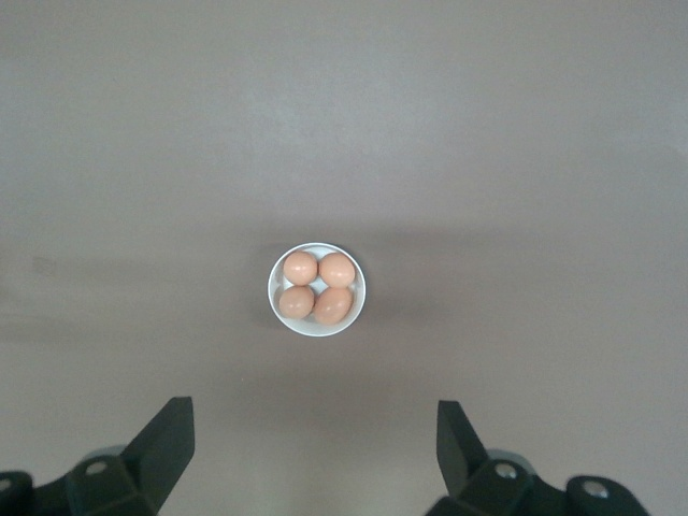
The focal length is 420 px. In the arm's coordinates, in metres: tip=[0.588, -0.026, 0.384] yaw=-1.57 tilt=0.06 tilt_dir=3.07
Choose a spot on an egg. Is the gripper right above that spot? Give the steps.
Egg: pixel (338, 273)
Spot straight below the gripper: (336, 259)
Offset right in the picture ~ 0.002 m
Offset up in the picture ~ -0.016 m
Picture right, in the arm's axes = (cos(yaw), sin(yaw)) = (cos(-1.57), sin(-1.57)) = (0.001, -1.000)
Picture up, in the arm's axes = (-sin(yaw), cos(yaw)) = (1.000, 0.001)
Move = offset right * picture right + offset up * picture up = 0.002 * (0.001, -1.000) + (-0.016) * (1.000, 0.001) = (-0.016, -0.002) m
Target = tip + move = (0.588, -0.026) + (-0.016, -0.002) = (0.572, -0.028) m
Distance to move = sqrt((-0.016)**2 + (-0.002)**2) = 0.016 m
Lined up (within 0.02 m)? 0.016 < 0.02, so yes
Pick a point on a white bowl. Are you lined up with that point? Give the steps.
White bowl: pixel (306, 327)
Spot straight below the gripper: (336, 259)
Offset right in the picture ~ -0.038 m
Offset up in the picture ~ -0.086 m
Picture right, in the arm's axes = (cos(yaw), sin(yaw)) = (cos(-1.57), sin(-1.57)) = (0.001, -1.000)
Picture up, in the arm's axes = (-sin(yaw), cos(yaw)) = (1.000, 0.001)
Move = offset right * picture right + offset up * picture up = -0.038 * (0.001, -1.000) + (-0.086) * (1.000, 0.001) = (-0.086, 0.038) m
Target = tip + move = (0.588, -0.026) + (-0.086, 0.038) = (0.502, 0.012) m
Distance to move = sqrt((-0.086)**2 + 0.038**2) = 0.094 m
Lined up (within 0.02 m)? 0.094 >= 0.02, so no
